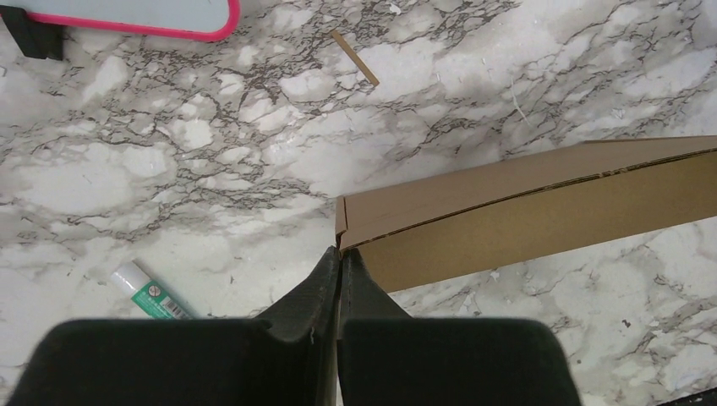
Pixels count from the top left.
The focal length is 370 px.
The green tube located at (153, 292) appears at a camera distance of 278 millimeters.
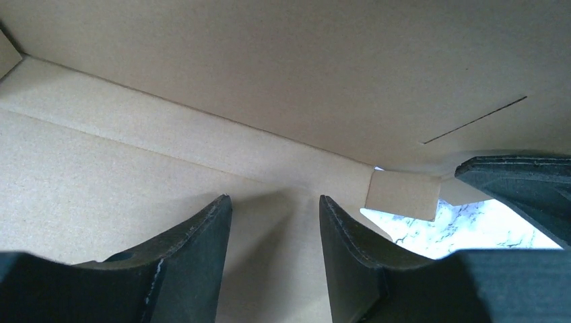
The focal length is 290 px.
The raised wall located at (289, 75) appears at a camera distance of 110 millimeters.
